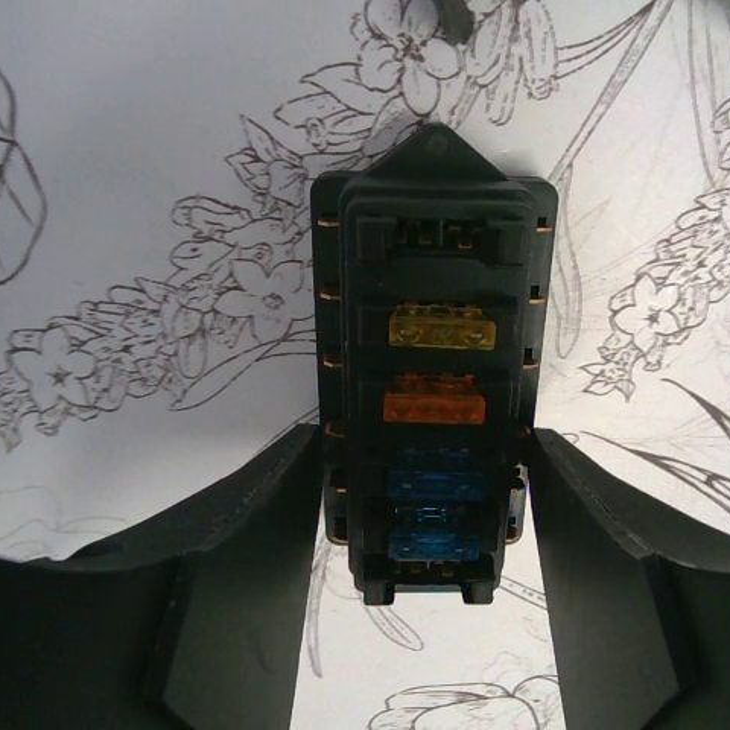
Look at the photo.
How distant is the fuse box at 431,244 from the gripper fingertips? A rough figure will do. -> 6 centimetres
